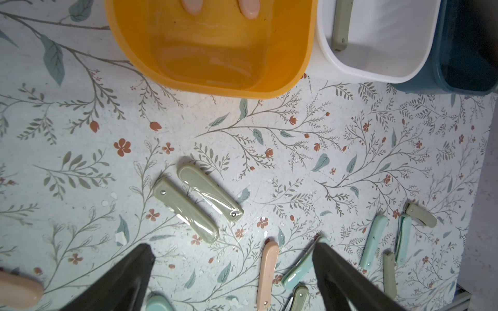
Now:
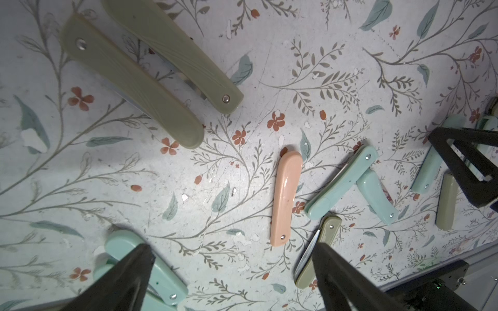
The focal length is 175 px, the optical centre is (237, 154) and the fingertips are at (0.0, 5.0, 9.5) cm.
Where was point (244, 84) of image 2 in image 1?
[244, 203]
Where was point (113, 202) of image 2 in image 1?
[155, 275]
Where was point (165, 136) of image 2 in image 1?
[194, 233]
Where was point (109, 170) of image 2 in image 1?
[158, 255]
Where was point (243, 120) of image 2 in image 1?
[242, 223]
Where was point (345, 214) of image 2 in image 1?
[311, 285]
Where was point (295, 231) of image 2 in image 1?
[275, 298]
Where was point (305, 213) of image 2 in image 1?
[282, 284]
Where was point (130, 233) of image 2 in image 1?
[162, 298]
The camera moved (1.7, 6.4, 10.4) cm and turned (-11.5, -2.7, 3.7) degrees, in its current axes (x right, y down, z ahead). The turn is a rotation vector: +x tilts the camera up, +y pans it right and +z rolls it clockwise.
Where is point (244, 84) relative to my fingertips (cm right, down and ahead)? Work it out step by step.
Match in image 1: (244, 203)
Lens distortion: small, but non-square pixels can throw off triangulation
Depth: about 13.8 cm
Right of the camera: about 0.6 cm
Down from the camera: about -5.2 cm
From the fingertips = (right, down, depth) - fingertips = (0.6, -5.2, 13.8) - (0.0, 5.0, 9.5) = (0.6, -10.2, 4.3) cm
Between the fingers? no
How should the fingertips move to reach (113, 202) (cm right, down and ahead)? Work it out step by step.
Match in image 1: (155, 275)
Lens distortion: small
With the camera's turn undone = (155, 275) rotated by (11.5, 2.7, -3.7) degrees = (179, 231)
Shift in x = 179 - 113 = 66 px
Pixels from centre = 179 - 237 = -58 px
Depth = (focal length * move right - pixels from centre * move ahead) / shift = (175 * 1.7 - (-58) * 10.4) / 66 = (297.5 - (-603.2)) / 66 = 900.7 / 66 = 13.6 cm
Right of the camera: about -9.6 cm
Down from the camera: about 3.5 cm
From the fingertips = (right, down, depth) - fingertips = (-9.6, 3.5, 13.6) - (0.0, 5.0, 9.5) = (-9.6, -1.5, 4.1) cm
Between the fingers? no
